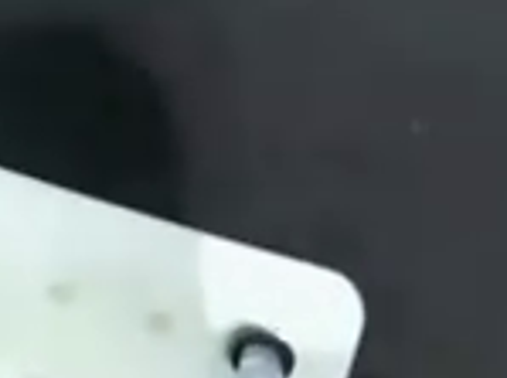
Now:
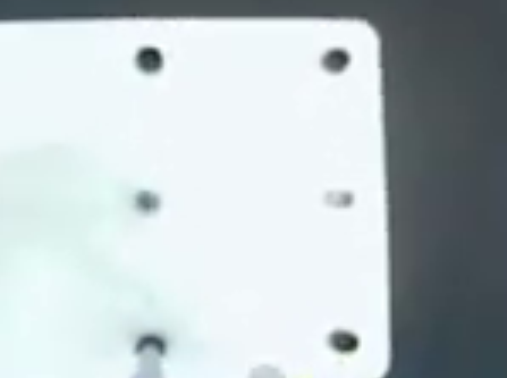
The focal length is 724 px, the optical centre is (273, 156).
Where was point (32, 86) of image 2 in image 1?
out of view
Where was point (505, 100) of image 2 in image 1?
out of view
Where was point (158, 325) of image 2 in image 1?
out of view
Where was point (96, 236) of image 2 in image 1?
out of view
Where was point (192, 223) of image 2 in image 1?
out of view
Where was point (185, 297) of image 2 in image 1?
out of view
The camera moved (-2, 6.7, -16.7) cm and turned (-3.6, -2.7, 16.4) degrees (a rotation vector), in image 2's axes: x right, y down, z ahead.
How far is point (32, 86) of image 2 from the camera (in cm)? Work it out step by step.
In image 1: out of view, so can't triangulate
Depth by eye ~ 29.8 cm
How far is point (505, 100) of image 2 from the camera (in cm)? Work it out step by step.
In image 1: out of view, so can't triangulate
Depth by eye ~ 32.0 cm
